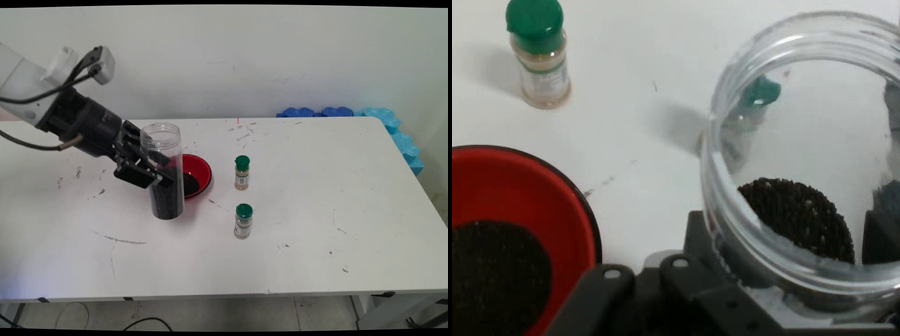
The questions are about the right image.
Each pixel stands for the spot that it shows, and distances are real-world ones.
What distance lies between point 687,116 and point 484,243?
189mm

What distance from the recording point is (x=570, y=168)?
0.447 m

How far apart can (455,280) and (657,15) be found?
0.916 ft

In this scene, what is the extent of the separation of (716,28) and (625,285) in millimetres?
411

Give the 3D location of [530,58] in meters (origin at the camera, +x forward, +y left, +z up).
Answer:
(0.393, 0.100, 0.076)

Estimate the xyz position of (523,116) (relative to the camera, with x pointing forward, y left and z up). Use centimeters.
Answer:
(45.7, 12.2, 4.1)

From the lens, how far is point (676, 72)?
490 mm

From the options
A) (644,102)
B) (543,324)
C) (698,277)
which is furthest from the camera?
(644,102)

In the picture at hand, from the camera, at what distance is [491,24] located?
0.484 metres

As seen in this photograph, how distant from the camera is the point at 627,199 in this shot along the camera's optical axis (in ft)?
1.454

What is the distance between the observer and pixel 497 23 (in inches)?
19.10

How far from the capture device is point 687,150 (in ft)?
1.524

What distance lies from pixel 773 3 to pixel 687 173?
0.195m

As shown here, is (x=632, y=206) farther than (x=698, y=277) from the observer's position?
Yes

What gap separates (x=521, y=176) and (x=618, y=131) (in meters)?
0.101

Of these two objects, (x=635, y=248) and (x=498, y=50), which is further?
(x=498, y=50)

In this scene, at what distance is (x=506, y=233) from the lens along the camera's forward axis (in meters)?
0.411

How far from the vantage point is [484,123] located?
45.1 centimetres

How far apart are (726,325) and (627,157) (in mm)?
354

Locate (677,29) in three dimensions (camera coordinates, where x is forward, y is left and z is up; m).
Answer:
(0.506, -0.002, 0.125)

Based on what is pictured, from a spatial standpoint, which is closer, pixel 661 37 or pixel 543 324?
pixel 543 324

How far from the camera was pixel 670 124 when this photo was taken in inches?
18.55

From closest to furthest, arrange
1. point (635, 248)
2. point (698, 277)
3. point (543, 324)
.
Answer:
1. point (698, 277)
2. point (543, 324)
3. point (635, 248)
